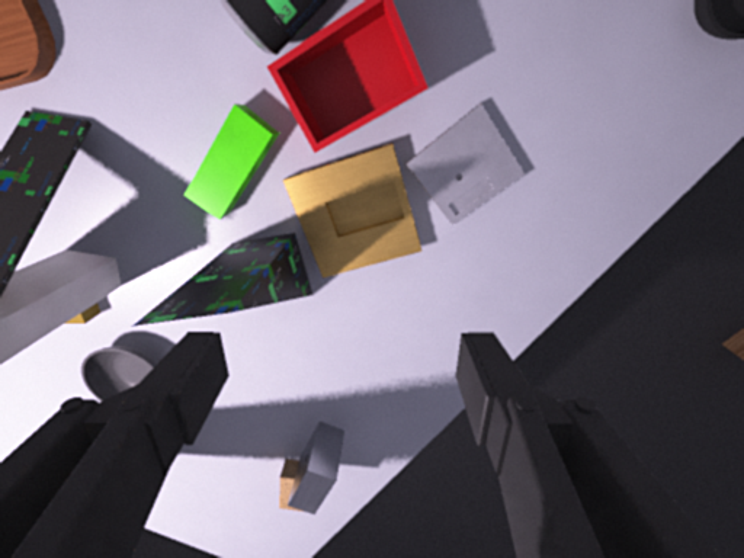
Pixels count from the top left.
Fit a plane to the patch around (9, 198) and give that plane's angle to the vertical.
44 degrees
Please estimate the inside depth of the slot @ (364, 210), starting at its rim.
0.9 cm
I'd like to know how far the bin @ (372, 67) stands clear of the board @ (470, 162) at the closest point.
3.5 cm
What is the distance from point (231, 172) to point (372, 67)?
14.4 cm
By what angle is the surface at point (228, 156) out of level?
0 degrees
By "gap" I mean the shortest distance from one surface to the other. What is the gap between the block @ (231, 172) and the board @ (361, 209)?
2.5 cm
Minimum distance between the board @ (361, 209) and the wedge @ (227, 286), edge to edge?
1.3 cm
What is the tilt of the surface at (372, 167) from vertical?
90 degrees
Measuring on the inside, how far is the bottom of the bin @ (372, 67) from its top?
4.0 cm
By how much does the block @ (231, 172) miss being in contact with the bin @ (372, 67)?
2.9 cm
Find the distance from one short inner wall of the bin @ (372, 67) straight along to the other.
8.3 cm
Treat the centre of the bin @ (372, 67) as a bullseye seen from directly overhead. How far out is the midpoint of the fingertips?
10.0 cm
